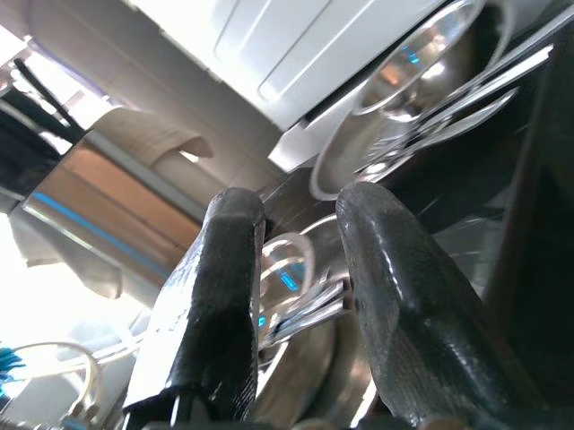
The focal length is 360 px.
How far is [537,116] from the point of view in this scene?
0.183 m

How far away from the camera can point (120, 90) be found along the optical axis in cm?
64.3

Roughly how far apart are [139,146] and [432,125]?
38.0cm

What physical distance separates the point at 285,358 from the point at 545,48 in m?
0.199

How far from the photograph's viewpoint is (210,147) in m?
0.552

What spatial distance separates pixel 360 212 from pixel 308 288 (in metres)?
0.128

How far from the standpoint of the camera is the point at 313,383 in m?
0.172

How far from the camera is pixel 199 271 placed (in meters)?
0.063

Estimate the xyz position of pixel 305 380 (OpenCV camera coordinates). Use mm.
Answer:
(11, 80, 173)

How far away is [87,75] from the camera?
0.627 meters

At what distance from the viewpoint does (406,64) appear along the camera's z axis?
31.2 cm

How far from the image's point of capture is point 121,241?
1.259ft

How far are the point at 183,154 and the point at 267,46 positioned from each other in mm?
192

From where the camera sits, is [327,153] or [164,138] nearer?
[327,153]

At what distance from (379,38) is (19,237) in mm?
477

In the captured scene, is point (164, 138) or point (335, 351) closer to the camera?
point (335, 351)

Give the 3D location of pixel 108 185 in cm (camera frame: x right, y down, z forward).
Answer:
(-18.3, -2.7, 38.0)

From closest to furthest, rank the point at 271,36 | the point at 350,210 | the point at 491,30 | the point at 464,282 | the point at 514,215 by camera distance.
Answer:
the point at 464,282
the point at 350,210
the point at 514,215
the point at 491,30
the point at 271,36

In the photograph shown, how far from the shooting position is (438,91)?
0.846 feet

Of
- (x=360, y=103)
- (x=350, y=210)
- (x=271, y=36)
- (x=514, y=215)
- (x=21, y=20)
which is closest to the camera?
(x=350, y=210)

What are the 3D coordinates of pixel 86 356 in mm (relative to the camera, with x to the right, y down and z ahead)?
(-223, 164, 413)

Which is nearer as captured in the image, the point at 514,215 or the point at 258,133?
the point at 514,215

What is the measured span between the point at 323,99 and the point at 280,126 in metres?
0.098
